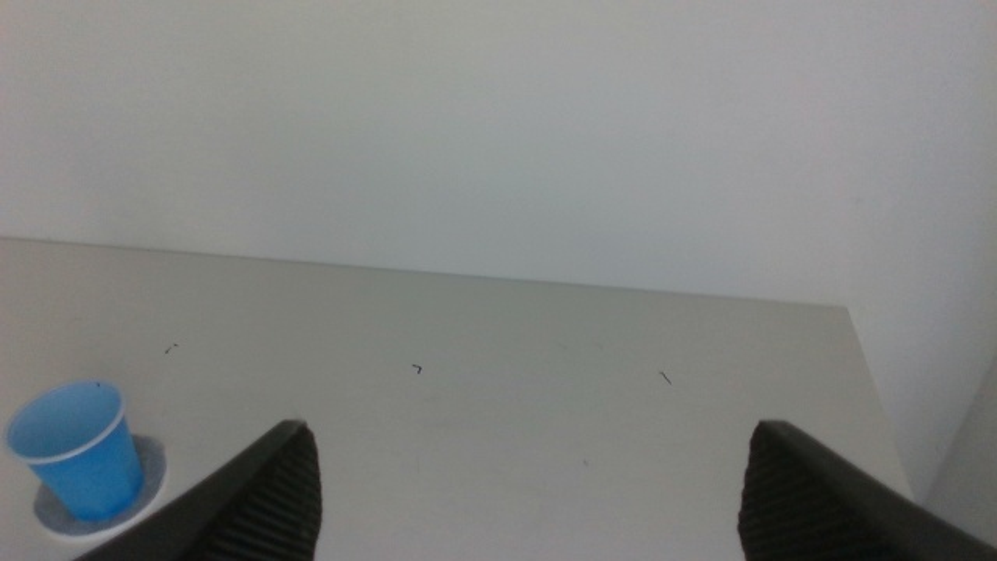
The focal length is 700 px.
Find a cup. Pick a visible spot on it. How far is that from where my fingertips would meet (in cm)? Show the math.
Where the fingertips would meet: at (531, 474), depth: about 11.9 cm
Cup: at (67, 429), depth: about 46.4 cm
Ahead = object depth - fingertip depth = 46.4 - 11.9 = 34.5 cm
Right of the fingertips: about -28.3 cm
Down from the fingertips: about 6.3 cm
Straight-line distance = sqrt(ahead^2 + right^2 + down^2) = sqrt(34.5^2 + (-28.3)^2 + 6.3^2) = 45.1 cm
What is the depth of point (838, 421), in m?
0.535
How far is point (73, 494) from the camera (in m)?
0.453
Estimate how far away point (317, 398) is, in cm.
57.0
